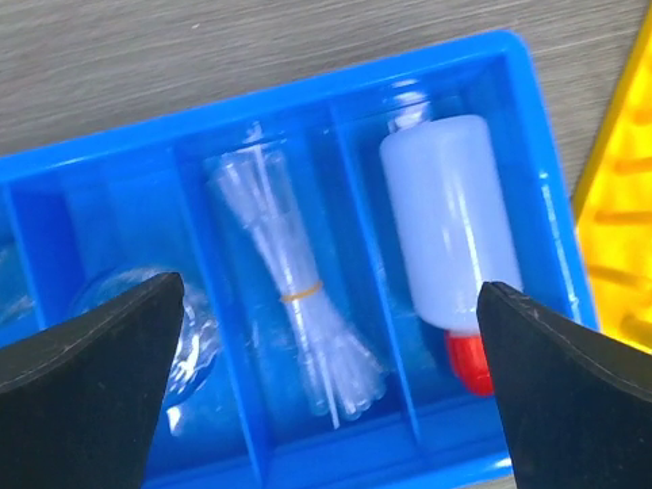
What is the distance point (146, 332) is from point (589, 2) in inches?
12.96

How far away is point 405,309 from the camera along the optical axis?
32.4 cm

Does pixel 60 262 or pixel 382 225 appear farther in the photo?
pixel 382 225

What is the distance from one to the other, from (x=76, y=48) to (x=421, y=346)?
0.274 m

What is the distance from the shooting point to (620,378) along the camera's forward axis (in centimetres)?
7.9

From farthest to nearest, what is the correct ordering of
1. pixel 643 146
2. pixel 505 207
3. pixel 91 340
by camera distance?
pixel 643 146 → pixel 505 207 → pixel 91 340

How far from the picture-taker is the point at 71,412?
0.092m

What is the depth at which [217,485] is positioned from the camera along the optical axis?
0.960 feet

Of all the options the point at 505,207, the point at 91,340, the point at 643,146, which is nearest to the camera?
the point at 91,340

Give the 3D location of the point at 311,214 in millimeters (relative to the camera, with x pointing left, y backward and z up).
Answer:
(8, -317, 18)

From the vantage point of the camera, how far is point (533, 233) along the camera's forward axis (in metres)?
0.260

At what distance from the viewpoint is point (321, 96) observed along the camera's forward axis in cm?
23.5

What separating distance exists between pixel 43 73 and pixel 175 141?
137 millimetres

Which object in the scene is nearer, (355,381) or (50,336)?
(50,336)

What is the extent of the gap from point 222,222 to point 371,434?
0.490 feet

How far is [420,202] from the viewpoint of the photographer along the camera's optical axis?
0.268 m

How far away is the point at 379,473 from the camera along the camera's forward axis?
0.259 m

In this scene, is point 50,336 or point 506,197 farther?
point 506,197

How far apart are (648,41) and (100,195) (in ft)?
1.114

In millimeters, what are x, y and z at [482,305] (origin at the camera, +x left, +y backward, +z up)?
(-43, -146, -17)

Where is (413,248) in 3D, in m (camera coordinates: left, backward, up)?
(-0.046, -0.276, -0.002)

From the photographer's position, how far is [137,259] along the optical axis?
0.317m

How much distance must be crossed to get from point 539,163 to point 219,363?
8.33 inches
